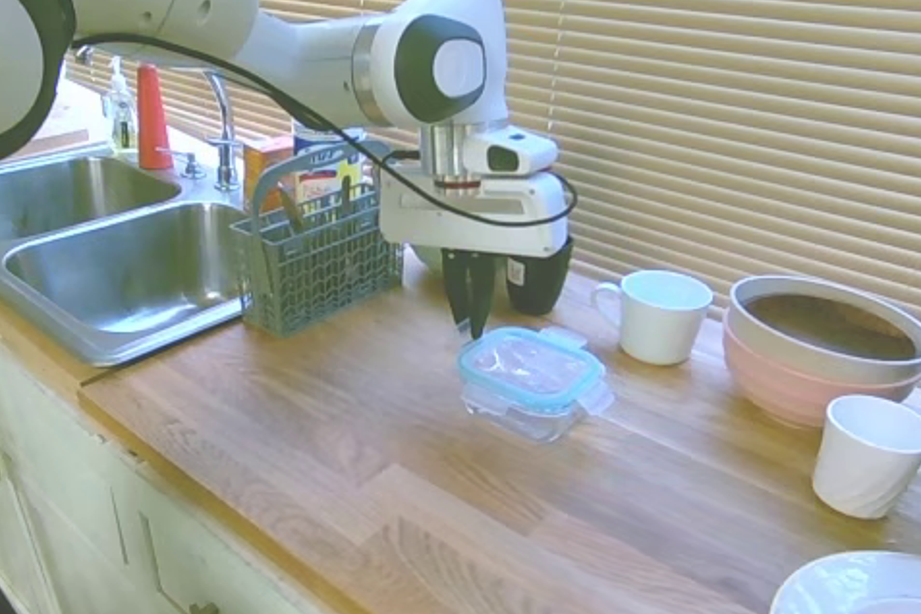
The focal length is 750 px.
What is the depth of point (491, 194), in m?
0.714
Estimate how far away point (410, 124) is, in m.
0.631
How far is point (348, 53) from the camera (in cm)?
61.8
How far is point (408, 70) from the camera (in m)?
0.590
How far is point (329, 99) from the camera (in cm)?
64.8
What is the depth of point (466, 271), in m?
0.775
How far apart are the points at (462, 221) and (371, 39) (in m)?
0.205
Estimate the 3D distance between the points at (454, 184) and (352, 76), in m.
0.152
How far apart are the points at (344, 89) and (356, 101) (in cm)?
1.4
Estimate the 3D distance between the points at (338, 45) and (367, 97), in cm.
5.2
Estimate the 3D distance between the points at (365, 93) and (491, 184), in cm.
15.0
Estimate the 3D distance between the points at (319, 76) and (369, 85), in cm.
5.6
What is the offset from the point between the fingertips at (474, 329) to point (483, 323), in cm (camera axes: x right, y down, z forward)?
0.9, -0.6, -0.7
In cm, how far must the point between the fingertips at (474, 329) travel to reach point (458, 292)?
4.6
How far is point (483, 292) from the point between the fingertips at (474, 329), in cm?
4.9
